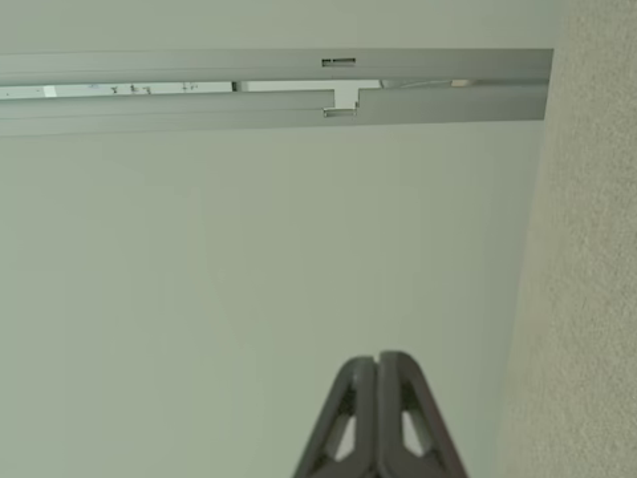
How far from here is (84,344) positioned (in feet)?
2.506

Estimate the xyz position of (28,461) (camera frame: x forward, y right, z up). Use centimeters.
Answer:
(81.5, -36.3, -28.0)

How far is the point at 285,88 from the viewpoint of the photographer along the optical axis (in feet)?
2.223

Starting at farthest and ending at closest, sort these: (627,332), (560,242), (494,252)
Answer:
(494,252) → (560,242) → (627,332)

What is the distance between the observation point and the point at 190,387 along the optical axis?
0.795 meters

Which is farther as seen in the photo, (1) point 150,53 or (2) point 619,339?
(1) point 150,53

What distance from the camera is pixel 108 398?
0.795 m

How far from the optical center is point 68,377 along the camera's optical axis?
0.777m

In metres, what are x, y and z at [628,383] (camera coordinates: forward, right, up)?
(0.263, 0.131, -0.060)

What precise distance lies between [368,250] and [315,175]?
10.4 cm

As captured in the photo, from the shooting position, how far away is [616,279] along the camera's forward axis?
276 mm

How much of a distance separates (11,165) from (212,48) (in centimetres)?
23.7

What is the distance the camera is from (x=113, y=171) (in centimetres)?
69.7

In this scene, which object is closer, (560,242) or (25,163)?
(560,242)

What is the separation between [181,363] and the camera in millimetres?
784

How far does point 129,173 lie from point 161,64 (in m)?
0.115

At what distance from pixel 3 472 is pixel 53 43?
52.4 cm

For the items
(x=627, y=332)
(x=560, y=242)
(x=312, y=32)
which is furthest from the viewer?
(x=312, y=32)

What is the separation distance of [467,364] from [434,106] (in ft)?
1.057

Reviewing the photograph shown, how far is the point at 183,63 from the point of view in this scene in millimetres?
660

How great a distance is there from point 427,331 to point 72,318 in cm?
41.4

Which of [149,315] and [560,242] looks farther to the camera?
[149,315]

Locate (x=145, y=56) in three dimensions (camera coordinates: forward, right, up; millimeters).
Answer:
(656, -162, 171)
